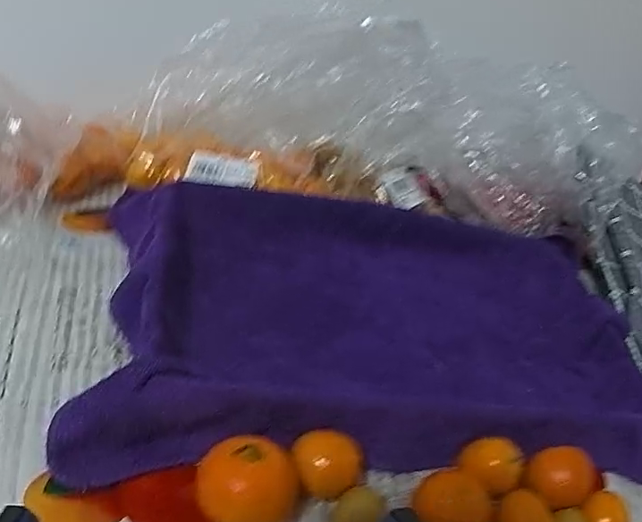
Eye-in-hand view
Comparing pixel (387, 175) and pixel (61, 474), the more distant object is pixel (387, 175).
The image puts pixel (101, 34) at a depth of 45.4cm.
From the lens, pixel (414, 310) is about 37.9cm away.
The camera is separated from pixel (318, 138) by 49.6cm.
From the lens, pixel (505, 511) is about 23.1cm away.
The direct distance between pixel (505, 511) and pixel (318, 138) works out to 35.9cm.
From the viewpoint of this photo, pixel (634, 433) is 28.9cm away.
